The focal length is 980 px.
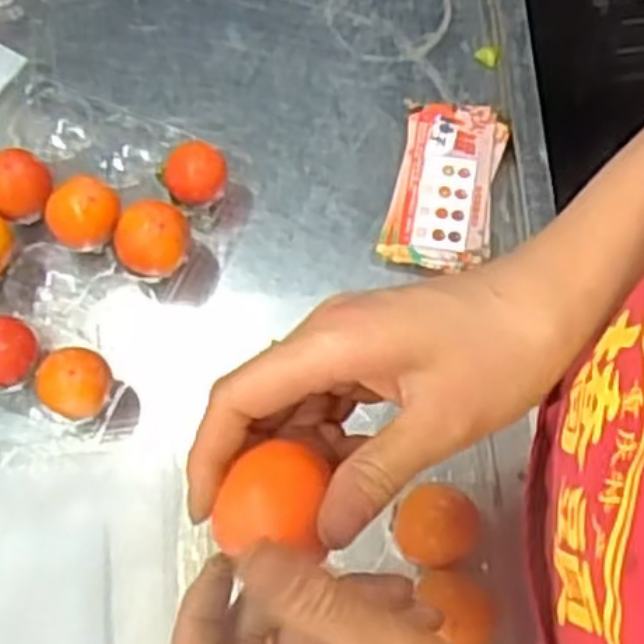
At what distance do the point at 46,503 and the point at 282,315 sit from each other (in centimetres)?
17.1

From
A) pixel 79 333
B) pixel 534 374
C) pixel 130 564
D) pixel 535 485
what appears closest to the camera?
pixel 534 374

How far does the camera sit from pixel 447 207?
0.575m

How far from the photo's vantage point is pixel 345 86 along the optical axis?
63.0 cm

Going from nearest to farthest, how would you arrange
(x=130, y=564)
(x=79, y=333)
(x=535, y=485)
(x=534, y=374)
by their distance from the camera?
(x=534, y=374) → (x=535, y=485) → (x=130, y=564) → (x=79, y=333)

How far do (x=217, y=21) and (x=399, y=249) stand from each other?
21.2 centimetres

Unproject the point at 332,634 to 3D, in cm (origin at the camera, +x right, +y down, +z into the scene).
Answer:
(0.3, 9.6, 30.4)

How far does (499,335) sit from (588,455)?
0.170 ft

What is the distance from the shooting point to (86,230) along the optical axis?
0.575 metres

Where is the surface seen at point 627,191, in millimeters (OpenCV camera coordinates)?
(109, -47, 343)

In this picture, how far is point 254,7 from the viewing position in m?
0.655

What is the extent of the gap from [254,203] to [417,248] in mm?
110

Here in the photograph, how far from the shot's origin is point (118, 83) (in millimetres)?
646

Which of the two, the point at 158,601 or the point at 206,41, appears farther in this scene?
the point at 206,41

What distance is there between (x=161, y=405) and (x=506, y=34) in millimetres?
317

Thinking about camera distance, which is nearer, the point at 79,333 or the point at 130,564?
the point at 130,564

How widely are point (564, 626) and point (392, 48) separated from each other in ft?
1.373

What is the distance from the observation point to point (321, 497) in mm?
338

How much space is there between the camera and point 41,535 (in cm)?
55.4

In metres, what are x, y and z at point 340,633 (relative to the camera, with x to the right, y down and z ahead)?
(0.006, 0.096, 0.304)

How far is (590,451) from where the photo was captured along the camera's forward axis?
30.8 centimetres

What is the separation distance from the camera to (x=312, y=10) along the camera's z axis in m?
0.651

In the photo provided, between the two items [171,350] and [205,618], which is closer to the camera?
[205,618]
